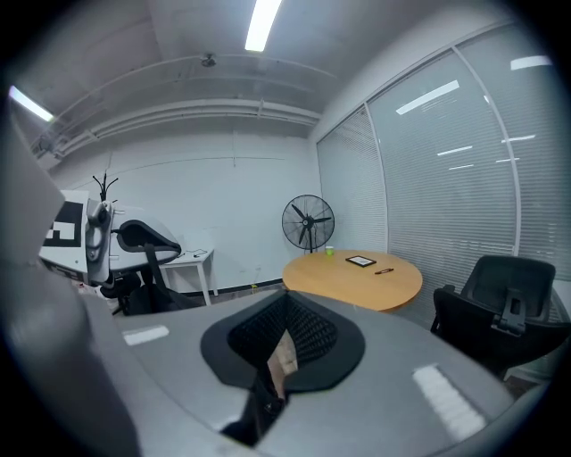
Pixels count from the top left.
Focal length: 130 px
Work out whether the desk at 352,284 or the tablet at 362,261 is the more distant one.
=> tablet
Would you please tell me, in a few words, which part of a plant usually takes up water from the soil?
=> The roots
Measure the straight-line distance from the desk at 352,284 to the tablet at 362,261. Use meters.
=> 0.4
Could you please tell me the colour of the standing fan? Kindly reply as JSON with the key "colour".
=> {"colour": "black"}
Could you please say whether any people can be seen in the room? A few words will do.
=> No people visible
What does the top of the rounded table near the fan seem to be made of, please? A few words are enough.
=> Wood or wood-look laminate
